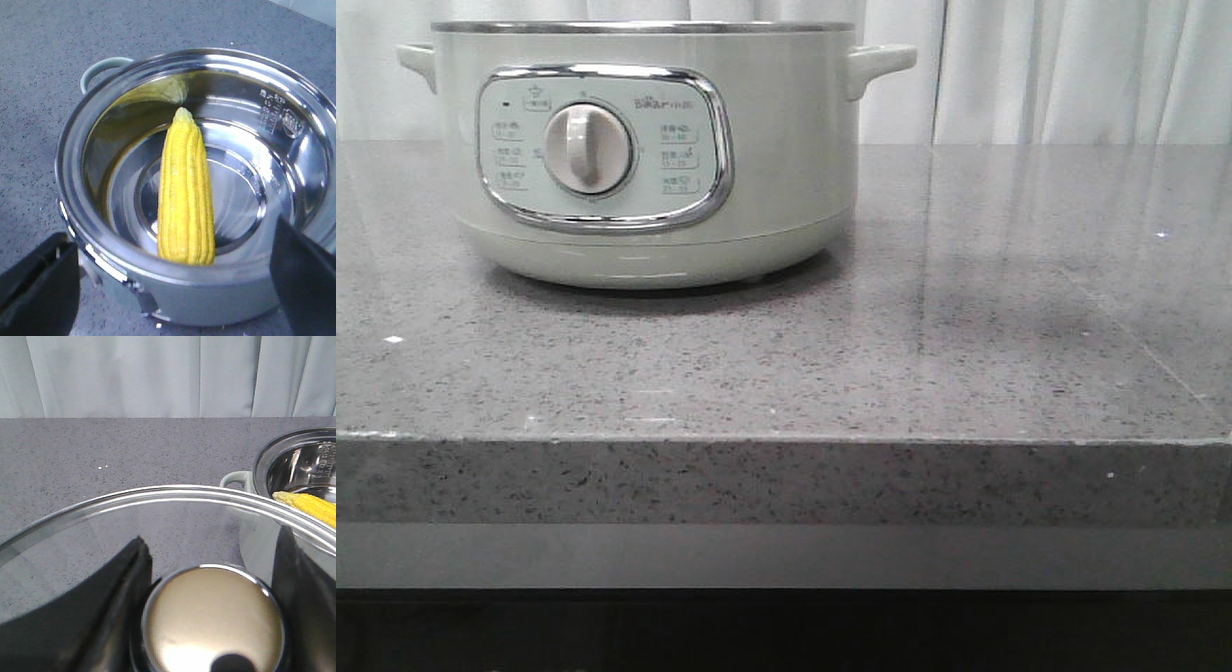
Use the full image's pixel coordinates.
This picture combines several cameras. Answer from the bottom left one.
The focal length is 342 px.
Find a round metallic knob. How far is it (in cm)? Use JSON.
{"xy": [213, 620], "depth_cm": 9.4}
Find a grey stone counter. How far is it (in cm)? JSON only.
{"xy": [100, 447], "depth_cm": 64.5}
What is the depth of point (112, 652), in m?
0.08
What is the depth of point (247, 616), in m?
0.10
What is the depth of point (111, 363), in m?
0.66
